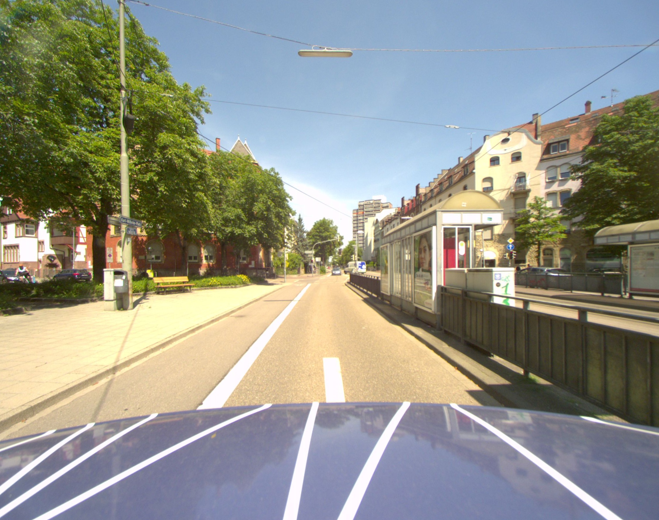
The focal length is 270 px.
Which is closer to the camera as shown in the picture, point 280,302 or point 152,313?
point 152,313

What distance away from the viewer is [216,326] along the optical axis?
24.7ft

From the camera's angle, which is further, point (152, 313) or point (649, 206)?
point (649, 206)

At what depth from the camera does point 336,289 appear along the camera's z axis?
1929 cm

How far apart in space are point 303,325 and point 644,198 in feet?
82.6

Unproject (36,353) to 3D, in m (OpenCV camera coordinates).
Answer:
(-5.33, 1.70, 4.56)

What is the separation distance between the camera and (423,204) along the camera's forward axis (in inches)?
2384

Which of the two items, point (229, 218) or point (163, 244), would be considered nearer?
point (229, 218)

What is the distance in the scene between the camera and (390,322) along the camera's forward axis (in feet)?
24.8

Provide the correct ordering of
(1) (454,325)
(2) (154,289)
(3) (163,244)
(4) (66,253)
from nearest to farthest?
1. (1) (454,325)
2. (2) (154,289)
3. (3) (163,244)
4. (4) (66,253)

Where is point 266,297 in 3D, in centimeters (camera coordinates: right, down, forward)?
(-352, 210, 1466)

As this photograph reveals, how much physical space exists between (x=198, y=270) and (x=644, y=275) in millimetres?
37596

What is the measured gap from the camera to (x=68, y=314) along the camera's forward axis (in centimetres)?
795

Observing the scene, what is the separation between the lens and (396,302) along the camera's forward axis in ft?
28.9

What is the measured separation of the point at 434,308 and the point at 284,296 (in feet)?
35.2

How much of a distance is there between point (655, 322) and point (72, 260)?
59084mm

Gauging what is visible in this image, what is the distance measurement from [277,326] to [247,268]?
32.6 metres

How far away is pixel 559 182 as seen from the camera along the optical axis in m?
35.5

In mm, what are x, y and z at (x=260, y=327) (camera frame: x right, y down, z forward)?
(-1935, 1878, 7338)

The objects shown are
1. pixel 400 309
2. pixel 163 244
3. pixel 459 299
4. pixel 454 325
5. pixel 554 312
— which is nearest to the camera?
pixel 459 299

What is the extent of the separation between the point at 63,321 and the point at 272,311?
6.03 m

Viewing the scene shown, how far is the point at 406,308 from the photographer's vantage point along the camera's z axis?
25.7 feet

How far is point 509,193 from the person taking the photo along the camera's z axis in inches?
1514
